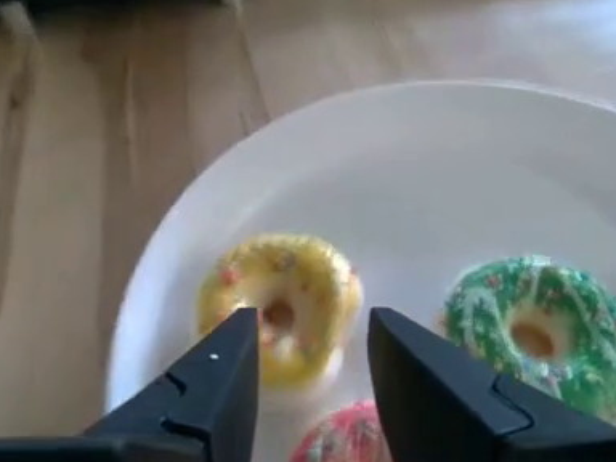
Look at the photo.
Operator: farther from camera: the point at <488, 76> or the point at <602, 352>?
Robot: point at <488, 76>
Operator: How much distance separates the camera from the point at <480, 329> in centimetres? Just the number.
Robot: 13.5
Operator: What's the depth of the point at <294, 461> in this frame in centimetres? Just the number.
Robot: 12.0
